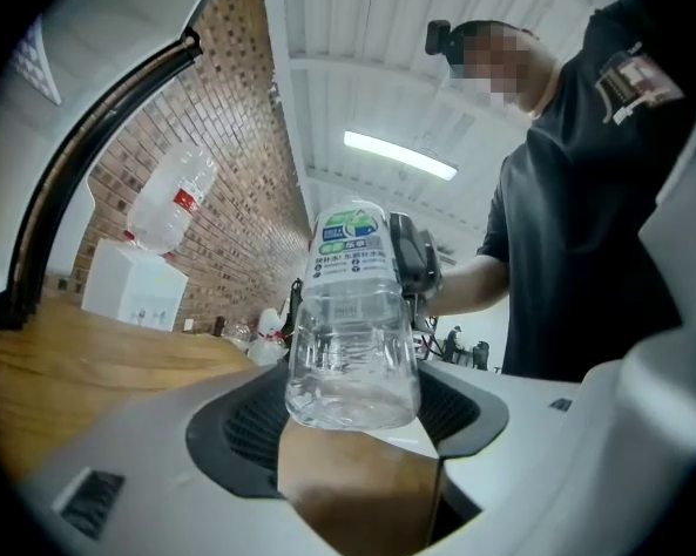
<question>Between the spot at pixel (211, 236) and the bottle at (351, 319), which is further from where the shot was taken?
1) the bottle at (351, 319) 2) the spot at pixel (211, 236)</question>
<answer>2</answer>
